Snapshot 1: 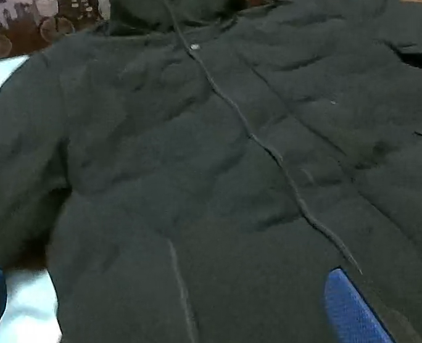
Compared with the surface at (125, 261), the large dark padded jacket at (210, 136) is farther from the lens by 94 millimetres.
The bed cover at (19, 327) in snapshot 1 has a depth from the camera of 289 millimetres.
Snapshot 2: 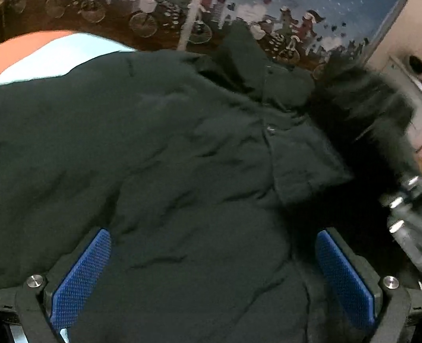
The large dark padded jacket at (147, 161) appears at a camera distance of 230 millimetres.
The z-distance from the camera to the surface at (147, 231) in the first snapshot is 319 millimetres.
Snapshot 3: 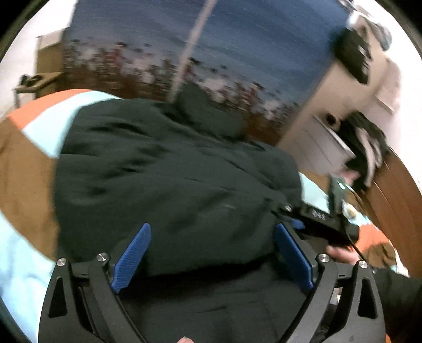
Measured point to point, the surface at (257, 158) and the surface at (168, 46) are 640 millimetres apart.
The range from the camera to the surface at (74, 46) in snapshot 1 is 461 millimetres.
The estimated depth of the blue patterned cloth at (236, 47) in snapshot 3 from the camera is 575 millimetres.
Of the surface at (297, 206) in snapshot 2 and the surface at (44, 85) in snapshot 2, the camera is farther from the surface at (297, 206) in snapshot 2.
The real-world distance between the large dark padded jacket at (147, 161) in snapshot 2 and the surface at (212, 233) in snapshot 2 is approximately 96 millimetres.
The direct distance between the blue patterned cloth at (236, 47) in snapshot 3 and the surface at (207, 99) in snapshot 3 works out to 497 millimetres.
